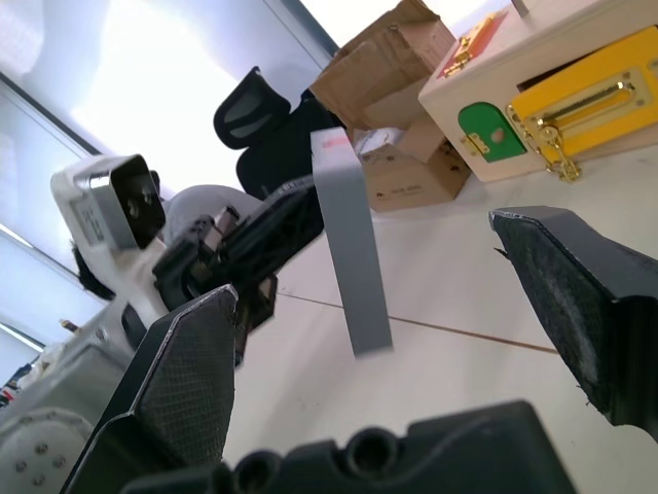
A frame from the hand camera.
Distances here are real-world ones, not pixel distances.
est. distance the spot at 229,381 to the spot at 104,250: 10.9cm
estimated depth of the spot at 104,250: 16.9cm
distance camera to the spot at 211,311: 9.5cm
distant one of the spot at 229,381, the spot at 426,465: the spot at 229,381
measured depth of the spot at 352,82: 58.3cm
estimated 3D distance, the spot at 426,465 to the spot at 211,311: 6.3cm
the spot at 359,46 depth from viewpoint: 56.5cm
